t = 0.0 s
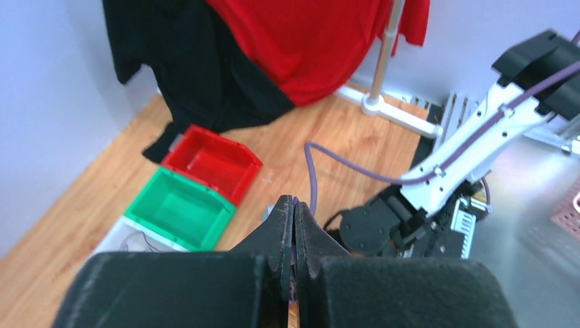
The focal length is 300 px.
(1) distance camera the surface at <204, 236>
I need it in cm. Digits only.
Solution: 63.1
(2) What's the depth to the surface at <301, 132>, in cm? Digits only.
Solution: 76.1
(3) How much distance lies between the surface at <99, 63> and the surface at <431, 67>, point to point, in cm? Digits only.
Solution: 80.5
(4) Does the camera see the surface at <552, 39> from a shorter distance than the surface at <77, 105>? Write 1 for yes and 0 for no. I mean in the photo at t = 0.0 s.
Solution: 1
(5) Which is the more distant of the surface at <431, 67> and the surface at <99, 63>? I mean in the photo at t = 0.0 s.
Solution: surface at <431, 67>
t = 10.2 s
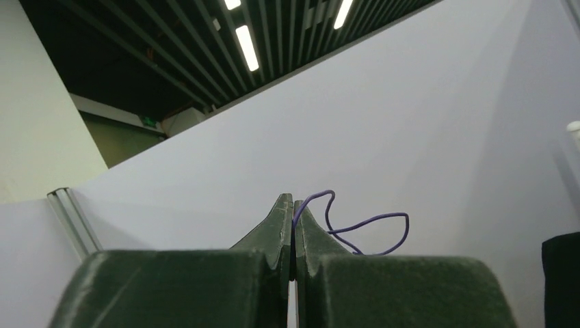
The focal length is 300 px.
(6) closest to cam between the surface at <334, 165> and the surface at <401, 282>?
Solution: surface at <401, 282>
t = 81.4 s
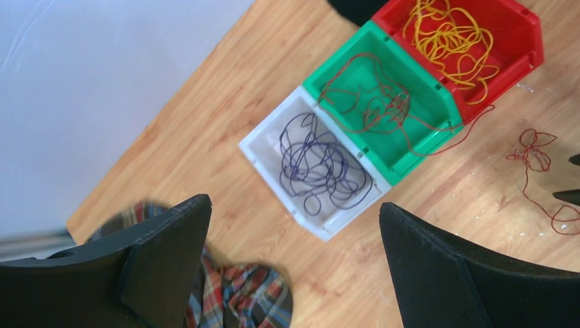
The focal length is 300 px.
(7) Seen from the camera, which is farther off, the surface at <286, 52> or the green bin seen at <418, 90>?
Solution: surface at <286, 52>
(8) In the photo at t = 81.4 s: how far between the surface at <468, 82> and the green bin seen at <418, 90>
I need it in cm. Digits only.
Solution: 7.5
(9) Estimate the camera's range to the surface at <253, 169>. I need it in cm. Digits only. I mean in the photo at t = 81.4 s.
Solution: 49.1
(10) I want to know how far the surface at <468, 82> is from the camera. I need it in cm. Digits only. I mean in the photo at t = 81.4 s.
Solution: 39.8
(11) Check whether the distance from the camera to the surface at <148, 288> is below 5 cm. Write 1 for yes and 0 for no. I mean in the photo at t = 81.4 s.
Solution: 0
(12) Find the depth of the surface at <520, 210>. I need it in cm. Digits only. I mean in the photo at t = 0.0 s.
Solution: 65.5
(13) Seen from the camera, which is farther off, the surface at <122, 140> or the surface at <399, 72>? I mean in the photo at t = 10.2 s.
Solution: surface at <122, 140>
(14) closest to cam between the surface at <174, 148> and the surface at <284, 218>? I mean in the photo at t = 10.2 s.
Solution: surface at <284, 218>
